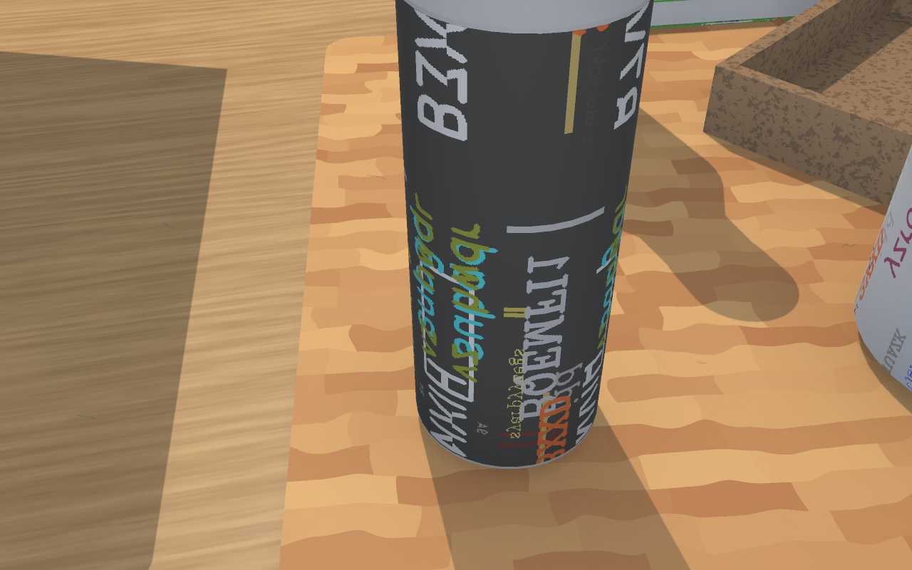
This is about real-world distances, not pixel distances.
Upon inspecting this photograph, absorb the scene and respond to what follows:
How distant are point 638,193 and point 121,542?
0.224 m

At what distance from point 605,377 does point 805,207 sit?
0.126 metres

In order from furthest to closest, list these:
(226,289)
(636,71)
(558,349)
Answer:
1. (226,289)
2. (558,349)
3. (636,71)

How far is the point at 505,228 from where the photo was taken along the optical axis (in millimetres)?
192

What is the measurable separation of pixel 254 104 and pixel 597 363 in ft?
0.792

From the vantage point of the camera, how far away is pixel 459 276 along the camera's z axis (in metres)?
0.205

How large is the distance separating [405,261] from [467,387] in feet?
0.333

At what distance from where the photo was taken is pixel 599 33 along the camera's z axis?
16.7 cm

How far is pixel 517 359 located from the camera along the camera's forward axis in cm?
21.6

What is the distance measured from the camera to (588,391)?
0.238 metres

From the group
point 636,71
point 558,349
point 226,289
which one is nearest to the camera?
point 636,71

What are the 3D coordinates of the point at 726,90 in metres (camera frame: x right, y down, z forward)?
(0.112, -0.080, 0.370)

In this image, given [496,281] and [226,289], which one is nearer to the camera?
[496,281]

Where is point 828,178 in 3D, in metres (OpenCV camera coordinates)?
(0.148, -0.042, 0.356)

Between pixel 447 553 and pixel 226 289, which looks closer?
pixel 447 553

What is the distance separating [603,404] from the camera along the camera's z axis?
10.50 inches

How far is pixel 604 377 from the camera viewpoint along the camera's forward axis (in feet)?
0.903

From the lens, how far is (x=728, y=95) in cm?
37.0

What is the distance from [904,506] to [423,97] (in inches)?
6.63

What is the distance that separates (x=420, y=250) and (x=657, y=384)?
0.101m

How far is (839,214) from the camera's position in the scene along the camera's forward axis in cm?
34.0

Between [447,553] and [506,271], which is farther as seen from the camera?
[447,553]

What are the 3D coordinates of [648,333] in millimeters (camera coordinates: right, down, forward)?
(62, 16, 290)
